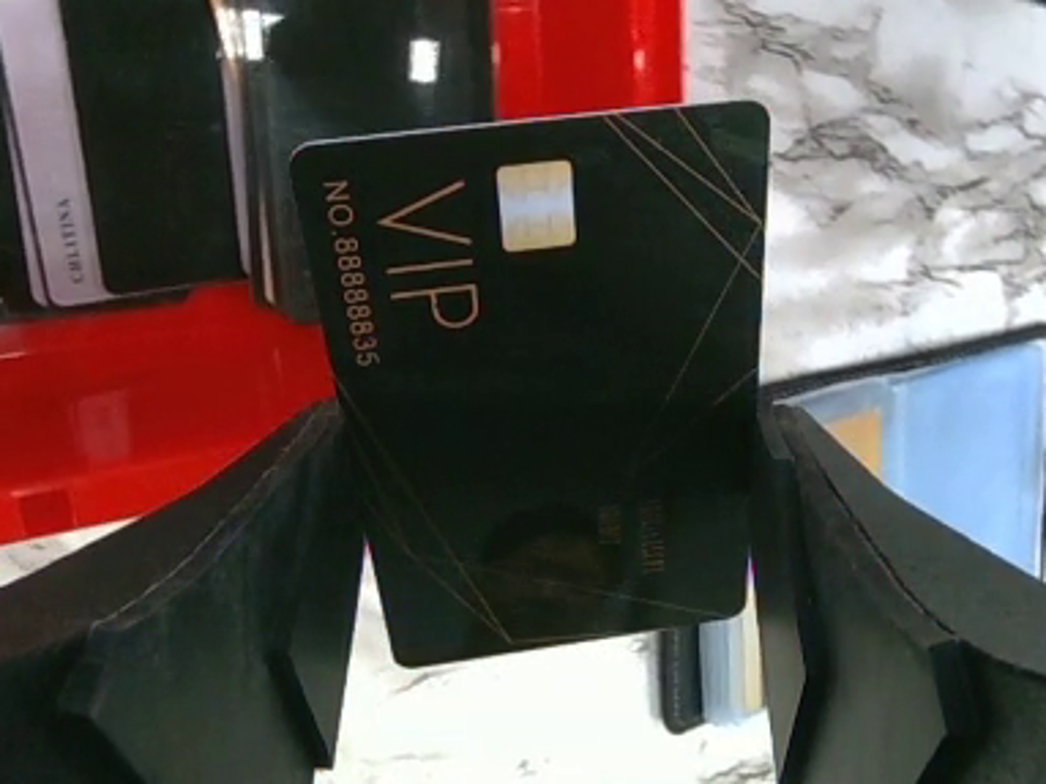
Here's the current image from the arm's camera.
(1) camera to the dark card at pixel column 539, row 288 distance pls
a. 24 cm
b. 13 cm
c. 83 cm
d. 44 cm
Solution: b. 13 cm
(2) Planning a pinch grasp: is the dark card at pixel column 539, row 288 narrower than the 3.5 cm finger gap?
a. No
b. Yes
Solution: a. No
